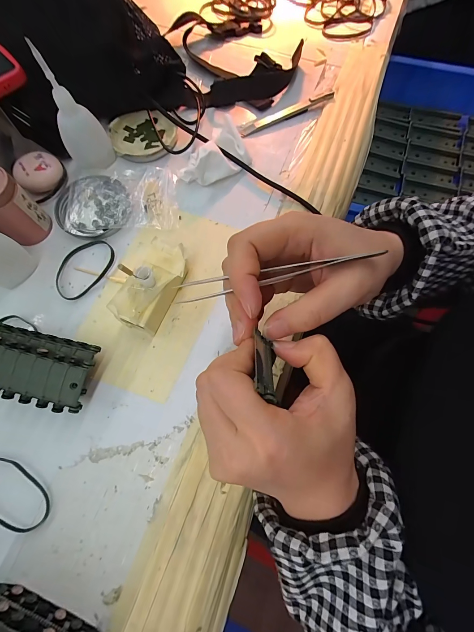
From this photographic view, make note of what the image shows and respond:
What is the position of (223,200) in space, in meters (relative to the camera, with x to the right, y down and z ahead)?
(-0.016, -0.132, 0.318)

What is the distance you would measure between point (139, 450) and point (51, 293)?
17.7cm

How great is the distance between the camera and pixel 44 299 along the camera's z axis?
28.0 centimetres

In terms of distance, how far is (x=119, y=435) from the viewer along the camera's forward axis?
0.24m

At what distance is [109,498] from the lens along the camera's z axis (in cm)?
22.8

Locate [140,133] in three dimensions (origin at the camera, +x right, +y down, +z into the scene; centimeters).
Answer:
(-12.0, -22.6, 34.7)

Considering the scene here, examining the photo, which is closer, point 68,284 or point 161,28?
point 68,284

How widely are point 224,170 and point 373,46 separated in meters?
0.31

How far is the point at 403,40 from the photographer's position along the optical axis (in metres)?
0.68

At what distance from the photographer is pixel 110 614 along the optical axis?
0.669 feet

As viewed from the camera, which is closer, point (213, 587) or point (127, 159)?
point (213, 587)

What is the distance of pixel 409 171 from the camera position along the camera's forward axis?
1.734ft

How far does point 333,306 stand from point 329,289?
0.01 m

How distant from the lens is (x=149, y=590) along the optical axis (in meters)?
0.20

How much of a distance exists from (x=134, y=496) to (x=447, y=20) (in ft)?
3.69

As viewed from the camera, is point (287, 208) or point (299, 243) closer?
point (299, 243)

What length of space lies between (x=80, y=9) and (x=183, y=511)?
18.31 inches

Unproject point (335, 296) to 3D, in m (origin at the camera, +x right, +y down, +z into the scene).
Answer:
(0.057, -0.011, 0.162)

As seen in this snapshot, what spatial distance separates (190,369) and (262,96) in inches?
13.69

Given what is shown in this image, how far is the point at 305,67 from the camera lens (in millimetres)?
384

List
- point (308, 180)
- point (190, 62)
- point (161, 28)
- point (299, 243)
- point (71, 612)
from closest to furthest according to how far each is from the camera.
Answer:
point (299, 243)
point (71, 612)
point (308, 180)
point (190, 62)
point (161, 28)

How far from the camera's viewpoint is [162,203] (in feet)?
1.01

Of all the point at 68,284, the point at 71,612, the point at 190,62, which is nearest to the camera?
the point at 71,612
